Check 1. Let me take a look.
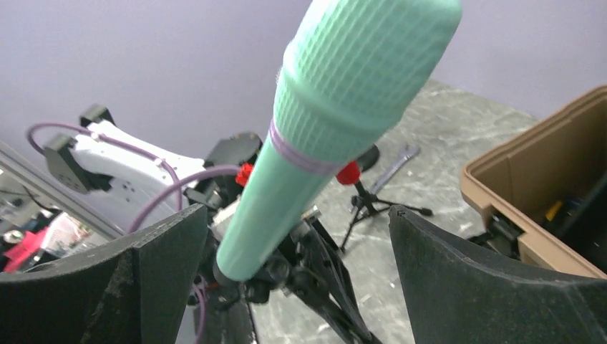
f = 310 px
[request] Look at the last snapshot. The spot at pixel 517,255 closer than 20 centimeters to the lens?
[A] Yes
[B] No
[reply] B
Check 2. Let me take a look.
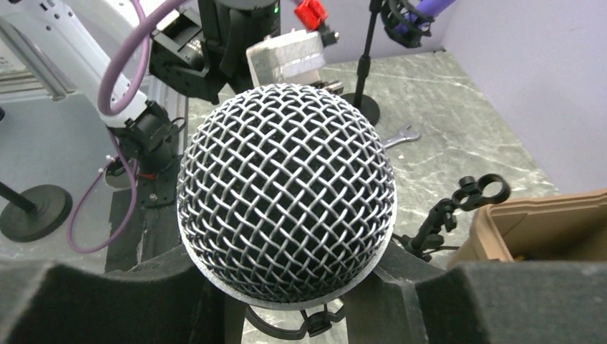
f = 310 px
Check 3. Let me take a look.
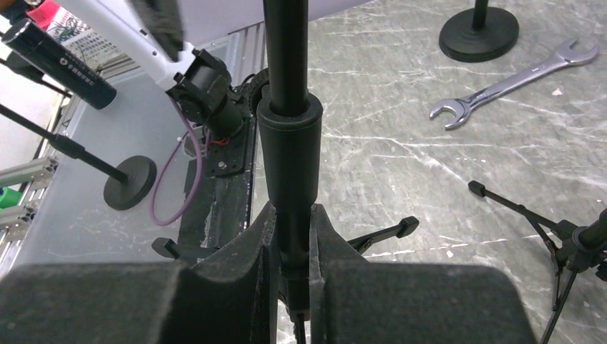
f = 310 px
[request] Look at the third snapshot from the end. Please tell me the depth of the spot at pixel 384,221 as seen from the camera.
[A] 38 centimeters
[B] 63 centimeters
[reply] B
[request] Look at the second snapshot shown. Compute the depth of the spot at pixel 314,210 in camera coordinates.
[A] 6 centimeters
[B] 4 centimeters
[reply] A
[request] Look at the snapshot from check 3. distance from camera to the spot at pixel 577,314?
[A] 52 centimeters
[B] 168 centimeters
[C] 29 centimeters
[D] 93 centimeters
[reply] C
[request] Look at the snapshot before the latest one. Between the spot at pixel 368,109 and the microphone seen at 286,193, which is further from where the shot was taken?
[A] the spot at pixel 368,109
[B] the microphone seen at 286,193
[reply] A
